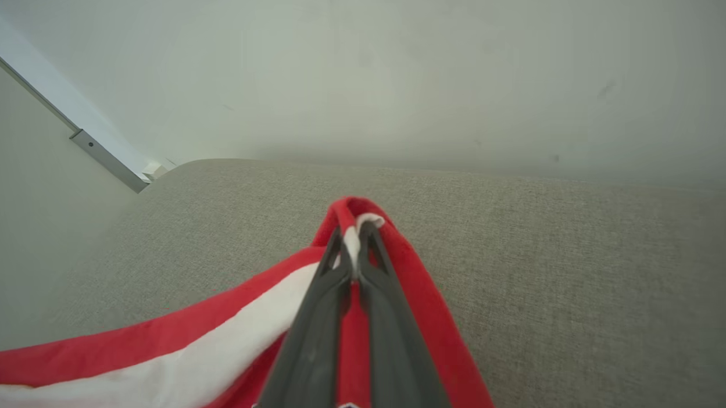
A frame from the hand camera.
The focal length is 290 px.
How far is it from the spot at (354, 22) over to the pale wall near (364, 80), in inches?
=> 2.1
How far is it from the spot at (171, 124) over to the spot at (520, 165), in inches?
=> 20.6
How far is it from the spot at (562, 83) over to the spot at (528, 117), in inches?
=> 1.5
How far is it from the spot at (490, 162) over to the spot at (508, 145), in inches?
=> 1.1
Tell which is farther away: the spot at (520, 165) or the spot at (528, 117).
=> spot at (520, 165)
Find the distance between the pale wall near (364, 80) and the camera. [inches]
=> 11.3
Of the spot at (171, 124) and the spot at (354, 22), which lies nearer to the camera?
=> spot at (354, 22)
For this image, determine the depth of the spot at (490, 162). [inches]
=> 12.0
